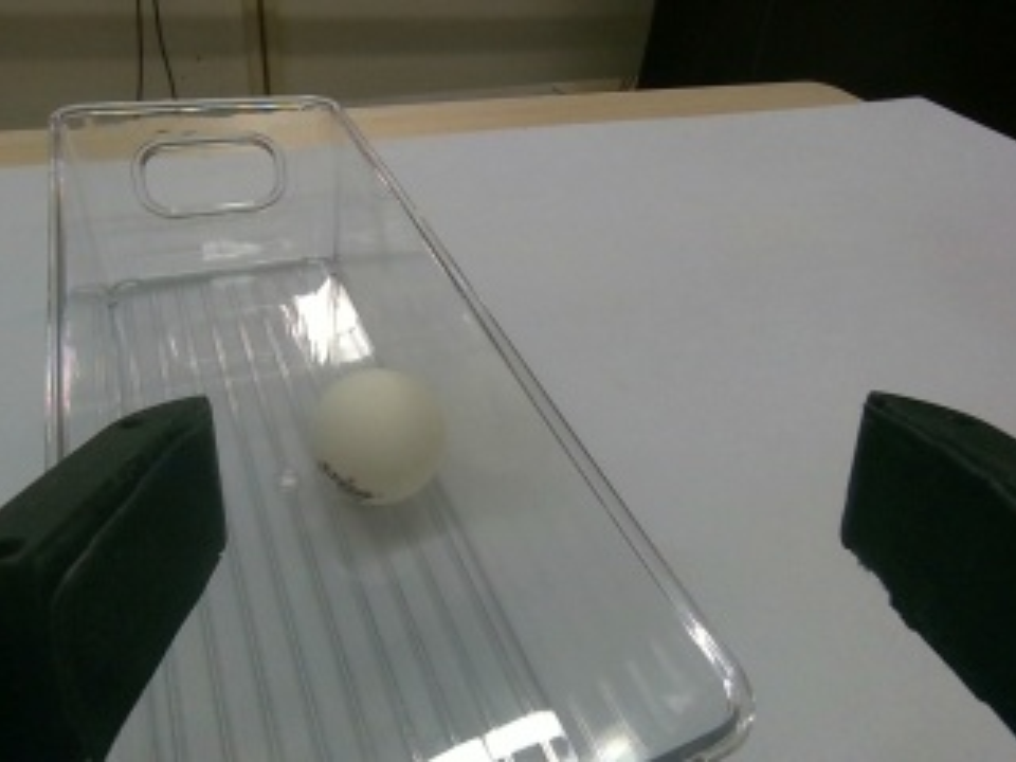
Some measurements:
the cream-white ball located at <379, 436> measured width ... 1.5 inches
